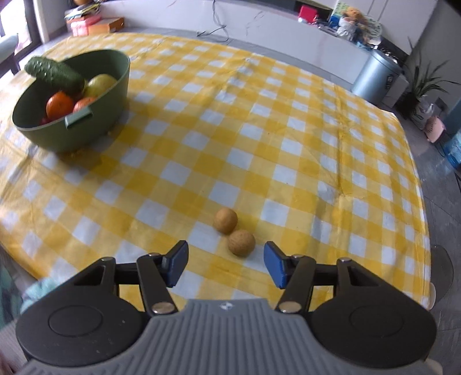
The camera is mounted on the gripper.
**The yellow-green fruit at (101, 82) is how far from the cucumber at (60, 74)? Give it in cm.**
7.0 cm.

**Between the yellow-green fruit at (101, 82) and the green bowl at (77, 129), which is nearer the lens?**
The green bowl.

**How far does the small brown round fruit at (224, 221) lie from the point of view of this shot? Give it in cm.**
21.5 cm.

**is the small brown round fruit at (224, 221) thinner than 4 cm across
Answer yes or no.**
Yes.

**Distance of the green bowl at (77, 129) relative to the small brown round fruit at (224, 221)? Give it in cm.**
20.1 cm.

